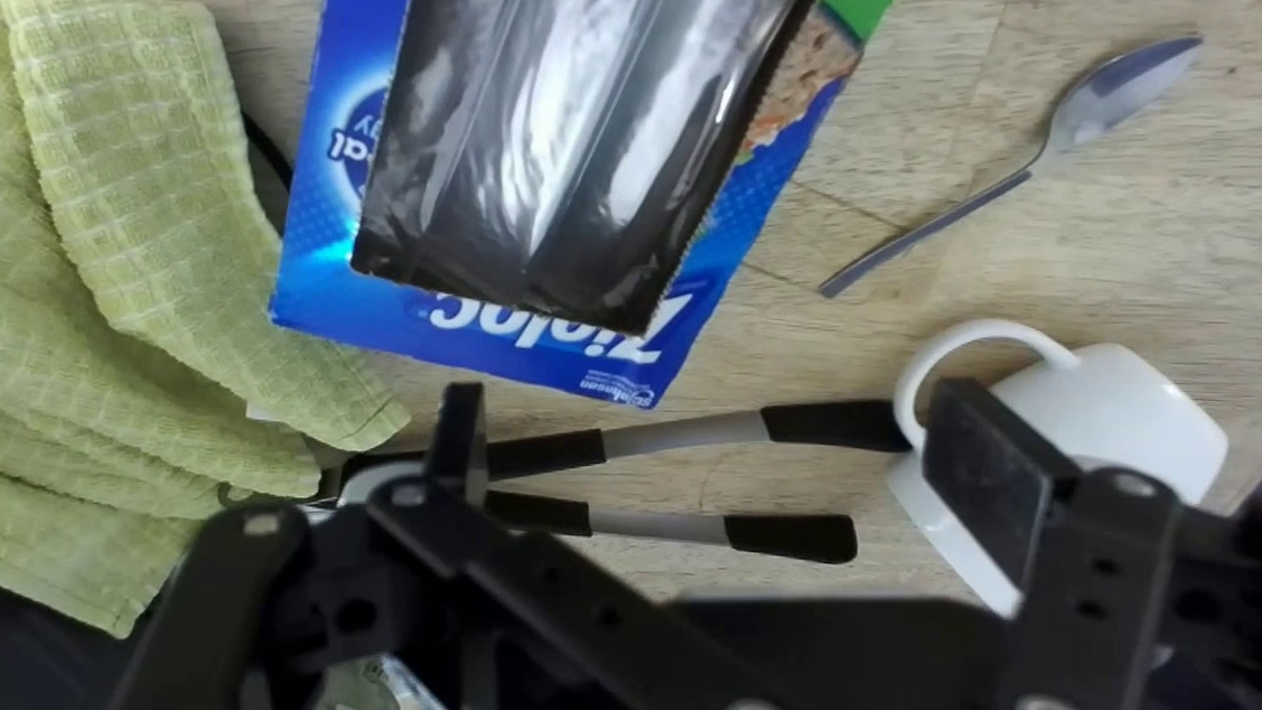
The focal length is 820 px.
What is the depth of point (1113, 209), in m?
0.331
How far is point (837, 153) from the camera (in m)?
0.309
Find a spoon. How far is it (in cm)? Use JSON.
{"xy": [1130, 81], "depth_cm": 28.5}
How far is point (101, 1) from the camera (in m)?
0.237
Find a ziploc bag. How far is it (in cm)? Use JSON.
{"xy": [603, 17], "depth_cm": 19.7}
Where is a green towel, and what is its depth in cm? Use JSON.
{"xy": [59, 349], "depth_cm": 27.6}
